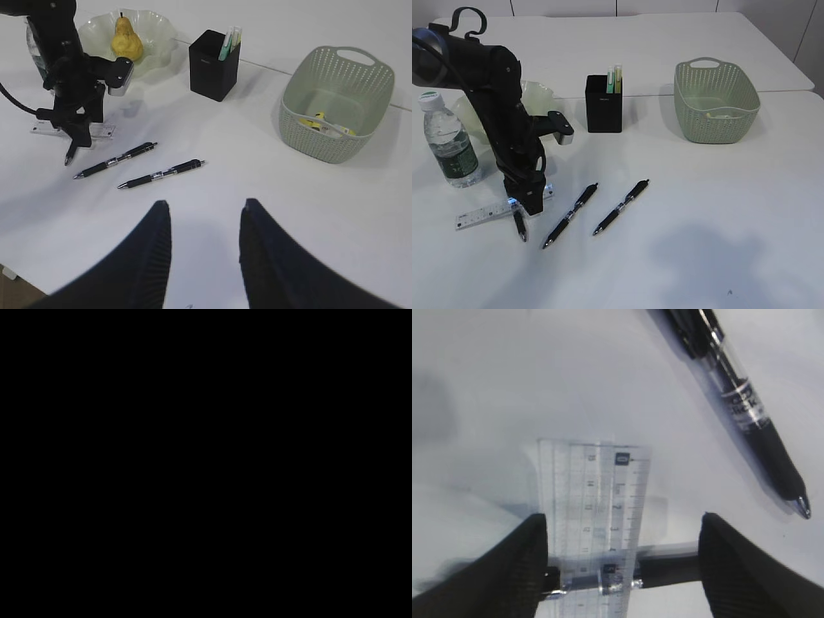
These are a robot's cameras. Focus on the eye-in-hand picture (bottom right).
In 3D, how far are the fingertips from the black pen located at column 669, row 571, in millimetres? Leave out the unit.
37
